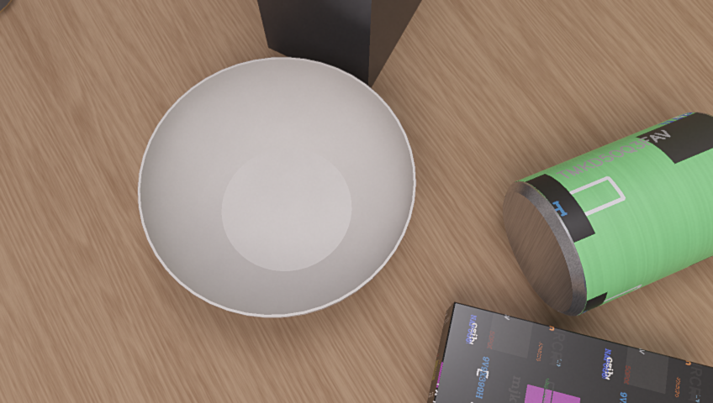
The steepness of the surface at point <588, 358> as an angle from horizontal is 0 deg.
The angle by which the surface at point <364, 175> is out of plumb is 47 deg.
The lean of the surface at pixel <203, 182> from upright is 47 deg.
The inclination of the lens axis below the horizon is 71 deg.
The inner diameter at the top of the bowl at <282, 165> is 139 millimetres.
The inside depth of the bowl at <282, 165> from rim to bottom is 48 millimetres.
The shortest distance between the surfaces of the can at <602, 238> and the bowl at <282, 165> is 50 millimetres.
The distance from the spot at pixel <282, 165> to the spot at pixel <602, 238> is 182 millimetres.
